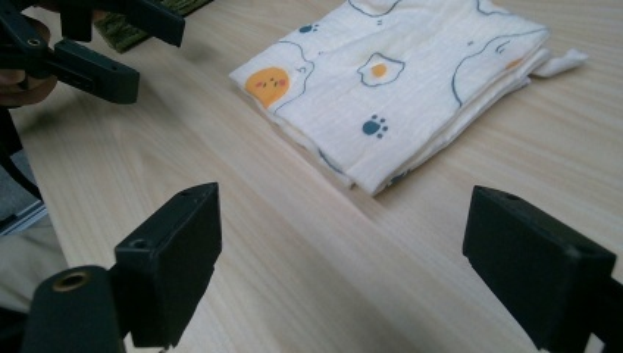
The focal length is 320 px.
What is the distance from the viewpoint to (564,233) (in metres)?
0.066

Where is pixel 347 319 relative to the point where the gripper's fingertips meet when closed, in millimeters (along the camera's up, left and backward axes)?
(-55, -7, -25)

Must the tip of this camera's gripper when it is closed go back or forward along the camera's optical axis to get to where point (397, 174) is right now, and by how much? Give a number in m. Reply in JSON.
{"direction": "forward", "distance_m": 0.048}

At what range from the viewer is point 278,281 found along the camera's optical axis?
0.504 ft

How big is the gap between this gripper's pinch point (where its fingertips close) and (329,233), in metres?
0.055

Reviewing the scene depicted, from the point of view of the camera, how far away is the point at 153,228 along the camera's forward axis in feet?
0.224

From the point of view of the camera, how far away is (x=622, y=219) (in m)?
0.137

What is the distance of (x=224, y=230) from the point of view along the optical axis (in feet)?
0.579

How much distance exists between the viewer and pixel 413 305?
0.136 meters

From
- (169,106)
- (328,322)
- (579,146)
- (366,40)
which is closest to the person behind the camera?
(328,322)

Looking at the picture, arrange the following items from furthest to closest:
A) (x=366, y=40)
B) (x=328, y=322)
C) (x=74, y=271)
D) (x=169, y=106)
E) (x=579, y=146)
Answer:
(x=169, y=106), (x=366, y=40), (x=579, y=146), (x=328, y=322), (x=74, y=271)

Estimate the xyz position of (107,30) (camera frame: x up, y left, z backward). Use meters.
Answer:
(0.137, 0.190, -0.296)

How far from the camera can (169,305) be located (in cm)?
6.6

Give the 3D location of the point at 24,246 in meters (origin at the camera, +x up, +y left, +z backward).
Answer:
(-0.067, 0.276, -0.306)

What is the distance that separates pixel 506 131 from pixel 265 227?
142 millimetres

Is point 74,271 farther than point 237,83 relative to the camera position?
No

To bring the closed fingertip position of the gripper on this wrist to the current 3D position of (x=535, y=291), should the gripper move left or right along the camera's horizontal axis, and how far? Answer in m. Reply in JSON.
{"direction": "right", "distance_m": 0.040}

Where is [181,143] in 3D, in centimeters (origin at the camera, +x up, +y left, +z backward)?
(2.3, 9.1, -22.4)

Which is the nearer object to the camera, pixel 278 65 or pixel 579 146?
pixel 579 146

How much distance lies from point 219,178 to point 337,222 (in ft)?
0.264

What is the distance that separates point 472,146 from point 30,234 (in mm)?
402

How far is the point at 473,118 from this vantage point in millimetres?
172

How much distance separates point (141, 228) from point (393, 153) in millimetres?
124

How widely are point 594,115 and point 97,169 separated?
310mm

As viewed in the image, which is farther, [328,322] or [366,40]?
[366,40]

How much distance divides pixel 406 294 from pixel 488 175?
0.247ft

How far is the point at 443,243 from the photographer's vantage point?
14.8 cm
